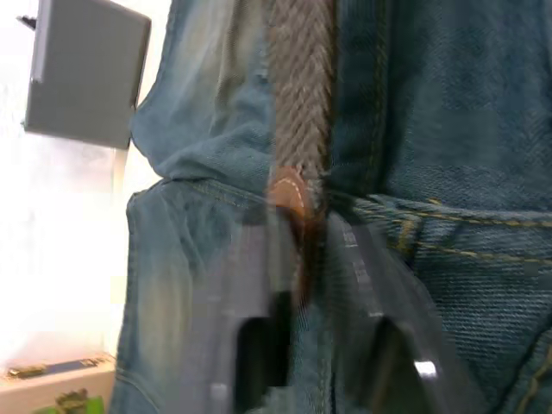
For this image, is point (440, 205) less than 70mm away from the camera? no
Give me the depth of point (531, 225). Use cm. about 7.8cm
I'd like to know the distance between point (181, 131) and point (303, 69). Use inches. about 7.5in
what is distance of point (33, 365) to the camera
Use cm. about 45.8cm
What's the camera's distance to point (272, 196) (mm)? about 95mm
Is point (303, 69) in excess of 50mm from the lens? yes
